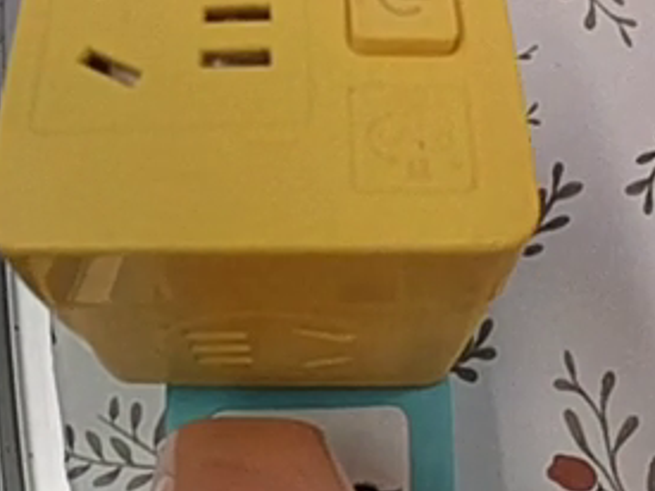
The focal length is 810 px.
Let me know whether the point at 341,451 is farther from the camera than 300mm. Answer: No.
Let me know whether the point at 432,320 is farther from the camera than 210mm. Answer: No.
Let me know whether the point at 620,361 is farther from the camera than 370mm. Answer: No.
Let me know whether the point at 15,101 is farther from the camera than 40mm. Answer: Yes.
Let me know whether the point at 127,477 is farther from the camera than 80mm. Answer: Yes.
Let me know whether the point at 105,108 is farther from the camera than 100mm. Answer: No.
